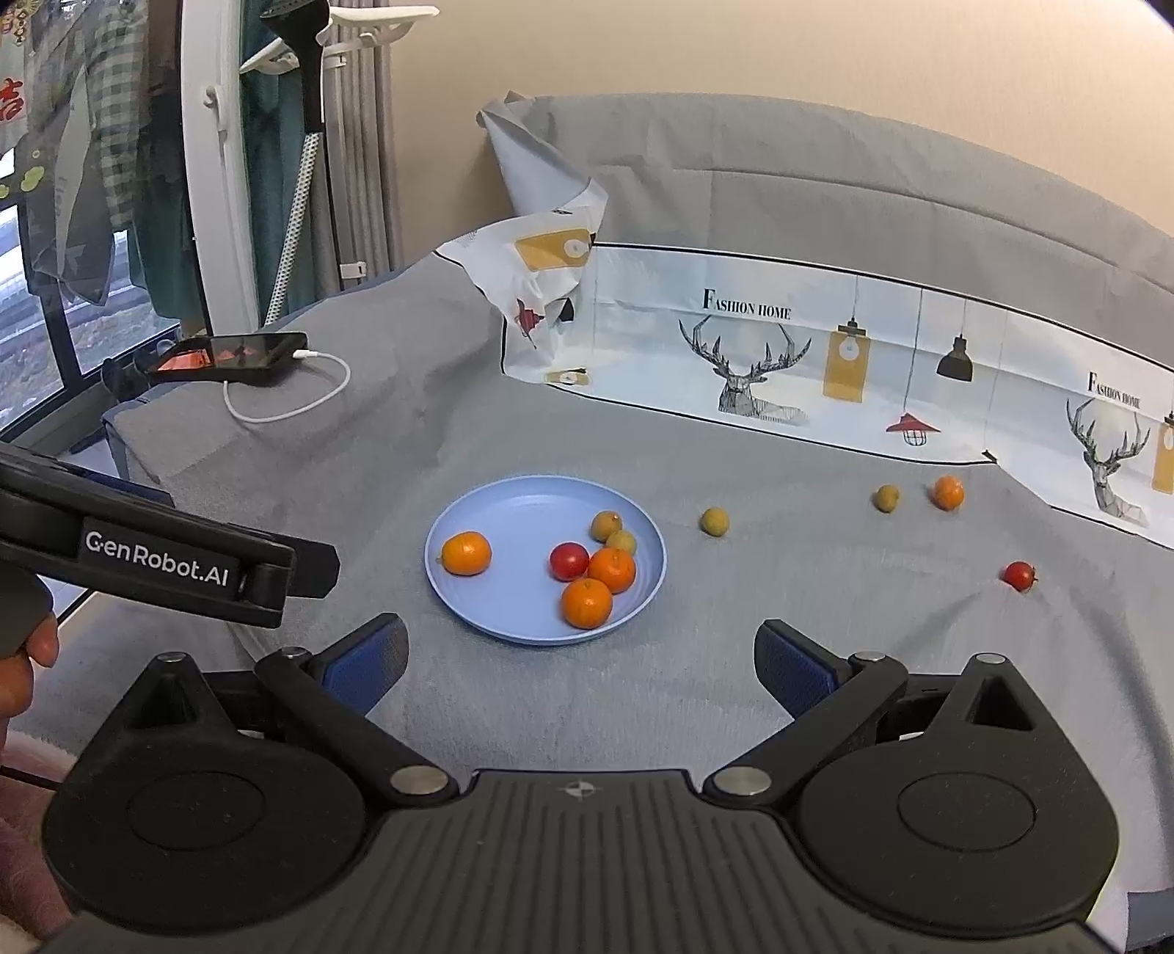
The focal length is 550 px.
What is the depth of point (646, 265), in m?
0.732
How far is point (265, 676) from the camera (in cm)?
7.7
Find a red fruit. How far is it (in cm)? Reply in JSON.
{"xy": [1021, 574], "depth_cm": 41.3}
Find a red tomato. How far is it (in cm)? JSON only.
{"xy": [569, 558], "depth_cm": 43.0}
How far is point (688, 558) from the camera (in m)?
0.468
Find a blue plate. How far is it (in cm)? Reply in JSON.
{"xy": [523, 518], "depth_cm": 49.3}
